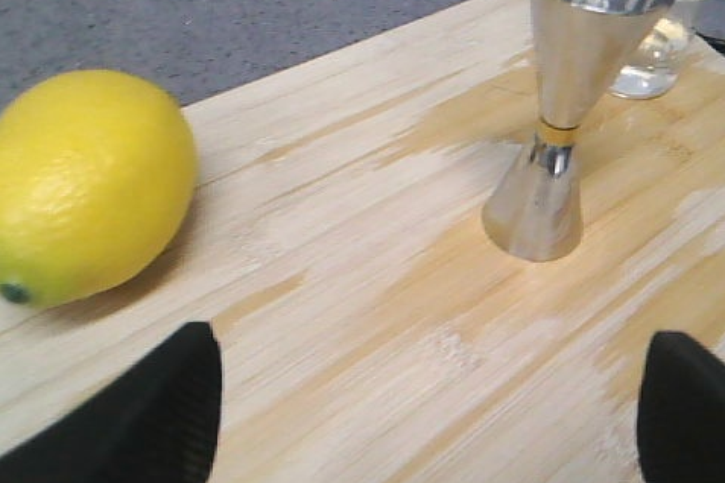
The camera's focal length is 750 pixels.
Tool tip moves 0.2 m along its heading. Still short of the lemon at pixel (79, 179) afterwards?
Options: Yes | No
No
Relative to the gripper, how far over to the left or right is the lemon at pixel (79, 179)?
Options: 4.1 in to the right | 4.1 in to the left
4.1 in to the left
